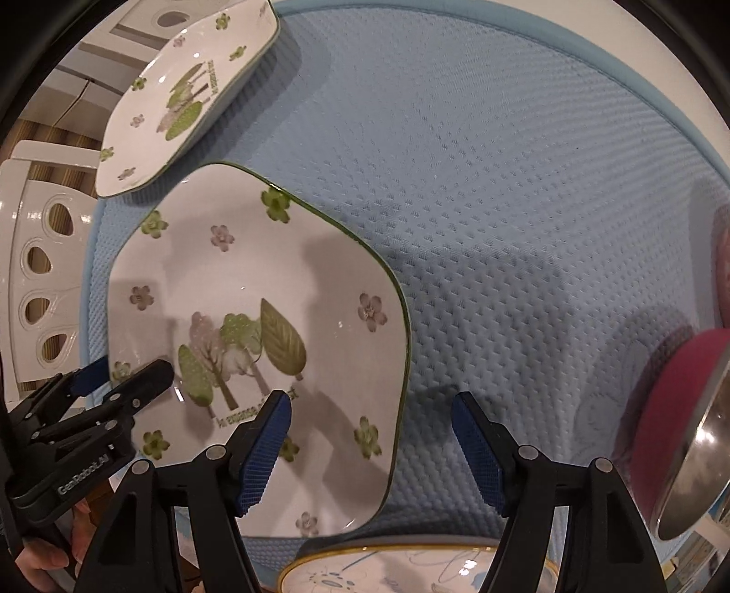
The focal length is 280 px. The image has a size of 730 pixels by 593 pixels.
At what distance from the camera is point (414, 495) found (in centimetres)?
12.2

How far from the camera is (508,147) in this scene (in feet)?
0.340

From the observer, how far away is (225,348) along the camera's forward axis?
0.445 feet

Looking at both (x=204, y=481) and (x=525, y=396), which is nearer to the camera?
(x=204, y=481)

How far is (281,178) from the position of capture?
0.127 meters

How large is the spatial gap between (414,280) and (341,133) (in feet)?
0.275

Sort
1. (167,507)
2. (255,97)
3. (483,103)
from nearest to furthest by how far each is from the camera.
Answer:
(167,507)
(483,103)
(255,97)

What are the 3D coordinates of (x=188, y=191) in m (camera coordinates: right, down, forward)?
(-0.089, -0.062, 0.108)

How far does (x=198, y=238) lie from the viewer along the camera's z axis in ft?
0.407

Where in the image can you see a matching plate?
(183,101)

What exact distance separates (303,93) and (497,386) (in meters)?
0.188

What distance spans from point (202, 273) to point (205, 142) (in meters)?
0.094

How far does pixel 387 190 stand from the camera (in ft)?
0.388

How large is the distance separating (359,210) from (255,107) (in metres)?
0.103

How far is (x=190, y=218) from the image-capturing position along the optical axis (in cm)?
11.7

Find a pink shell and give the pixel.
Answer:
[694,456]

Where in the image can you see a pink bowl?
[673,414]

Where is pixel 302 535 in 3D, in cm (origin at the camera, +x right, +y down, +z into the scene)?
(-3.5, 12.1, 11.6)

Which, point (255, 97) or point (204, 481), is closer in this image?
point (204, 481)

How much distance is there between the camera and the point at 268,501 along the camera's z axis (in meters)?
0.123
